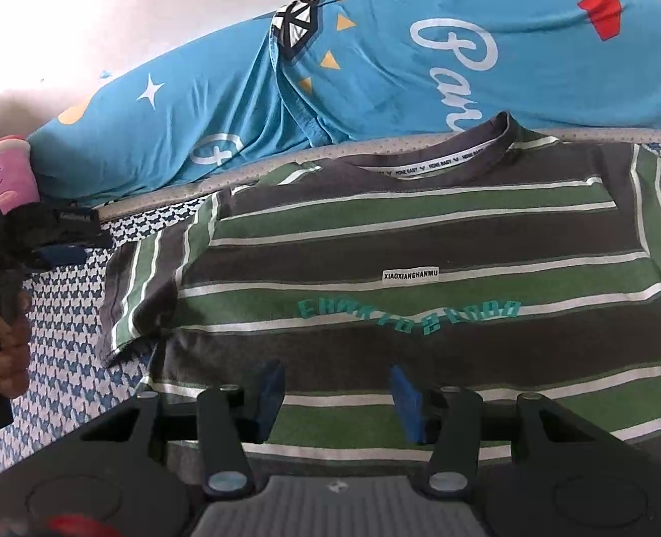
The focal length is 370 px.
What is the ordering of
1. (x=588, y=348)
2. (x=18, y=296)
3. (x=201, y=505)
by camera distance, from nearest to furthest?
(x=201, y=505) → (x=588, y=348) → (x=18, y=296)

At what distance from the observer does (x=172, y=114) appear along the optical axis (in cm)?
40.0

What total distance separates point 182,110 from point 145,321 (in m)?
0.28

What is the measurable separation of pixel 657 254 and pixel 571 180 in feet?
0.32

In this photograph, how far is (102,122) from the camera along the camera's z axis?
427 mm

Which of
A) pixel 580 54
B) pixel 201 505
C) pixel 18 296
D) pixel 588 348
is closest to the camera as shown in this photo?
pixel 201 505

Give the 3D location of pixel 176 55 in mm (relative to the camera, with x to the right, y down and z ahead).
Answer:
(-187, -261, 377)

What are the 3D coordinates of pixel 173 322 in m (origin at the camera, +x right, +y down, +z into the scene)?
(-0.117, 0.039, 0.261)

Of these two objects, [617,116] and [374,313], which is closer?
[374,313]

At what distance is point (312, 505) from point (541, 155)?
316 mm

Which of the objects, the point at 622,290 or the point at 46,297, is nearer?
the point at 622,290

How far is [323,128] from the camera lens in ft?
1.22

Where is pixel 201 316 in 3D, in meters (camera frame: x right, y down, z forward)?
(-0.093, 0.034, 0.257)

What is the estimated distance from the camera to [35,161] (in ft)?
1.58

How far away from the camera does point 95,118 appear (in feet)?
1.40

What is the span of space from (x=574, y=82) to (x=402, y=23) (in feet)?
0.59

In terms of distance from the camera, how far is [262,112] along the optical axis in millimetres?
377

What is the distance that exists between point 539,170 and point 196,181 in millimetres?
374

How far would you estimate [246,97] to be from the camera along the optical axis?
1.224ft

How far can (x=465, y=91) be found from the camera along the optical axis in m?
0.32

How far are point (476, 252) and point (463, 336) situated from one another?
63mm

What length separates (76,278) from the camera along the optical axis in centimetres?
37.5

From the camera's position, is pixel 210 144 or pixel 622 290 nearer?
pixel 622 290
